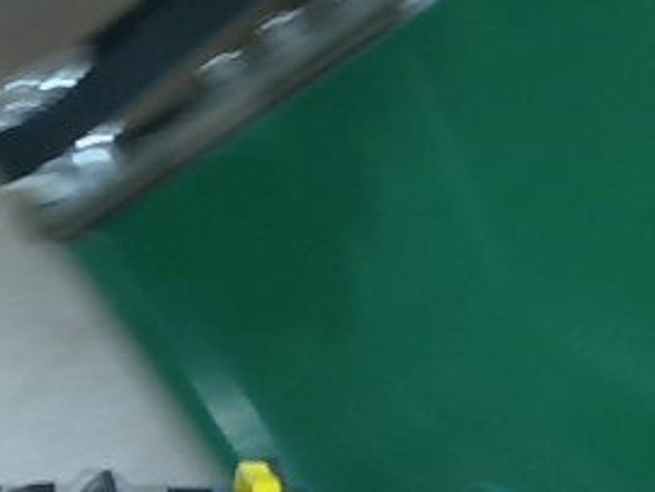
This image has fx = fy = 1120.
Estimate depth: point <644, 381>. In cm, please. 25.4 cm.
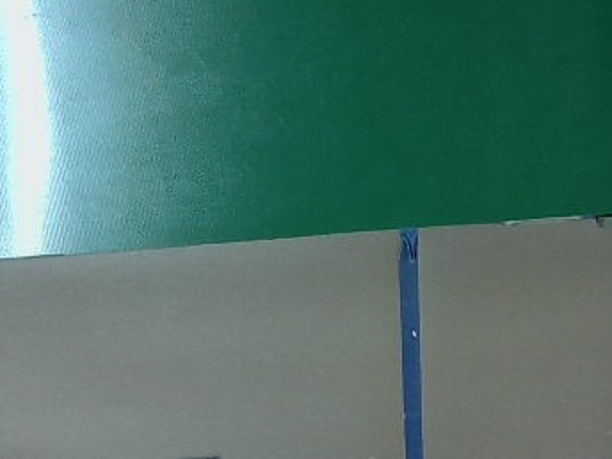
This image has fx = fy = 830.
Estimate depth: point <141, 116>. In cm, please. 32.6 cm.
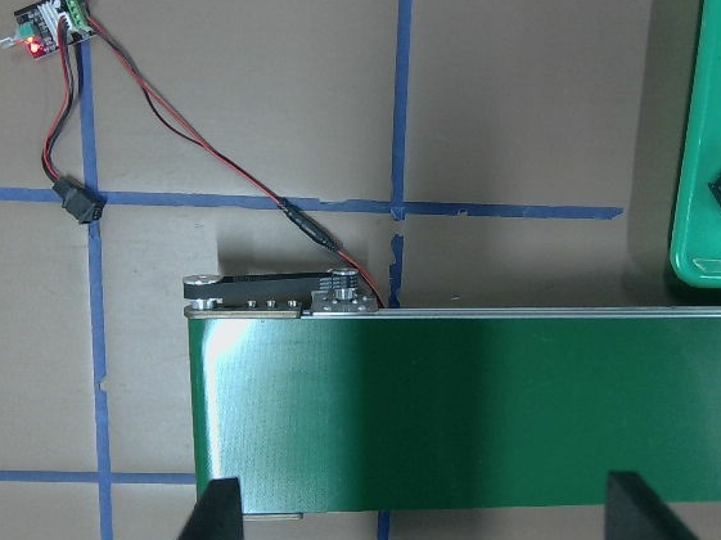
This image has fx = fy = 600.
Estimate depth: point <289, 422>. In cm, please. 42.8 cm.
